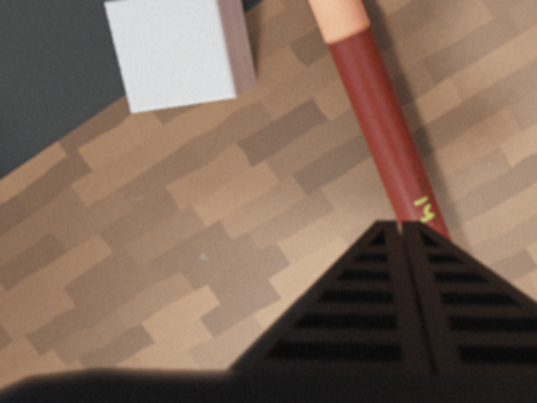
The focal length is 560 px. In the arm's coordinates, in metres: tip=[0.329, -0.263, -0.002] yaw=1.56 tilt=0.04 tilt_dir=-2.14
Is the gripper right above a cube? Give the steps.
Cube: at (181, 45)
Going straight down, the gripper lands at: (391, 193)
Offset right in the image ≈ -0.053 m
Offset up in the image ≈ 0.041 m
Image right, in the arm's axes = (cos(yaw), sin(yaw)) = (cos(1.56), sin(1.56)) = (0.011, 1.000)
Image up, in the arm's axes = (-sin(yaw), cos(yaw)) = (-1.000, 0.011)
Move = offset right × image right + offset up × image up = -0.053 × (0.011, 1.000) + 0.041 × (-1.000, 0.011) = (-0.042, -0.053) m
Goal = tip + move = (0.329, -0.263) + (-0.042, -0.053) = (0.287, -0.316) m
Length of the move = √((-0.042)² + (-0.053)²) = 0.068 m
Lined up (within 0.02 m)? 0.068 ≥ 0.02, so no
